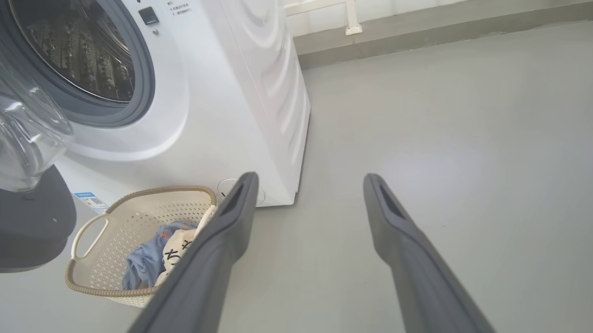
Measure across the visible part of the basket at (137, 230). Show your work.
Physical size ≈ 24.8 cm
Opposite edges: (93, 295), (168, 186)
Apparent size = √((168 − 93)² + (295 − 186)²) = 132 px
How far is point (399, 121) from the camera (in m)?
0.79
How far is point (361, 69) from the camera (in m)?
1.09
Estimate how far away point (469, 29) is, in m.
1.02
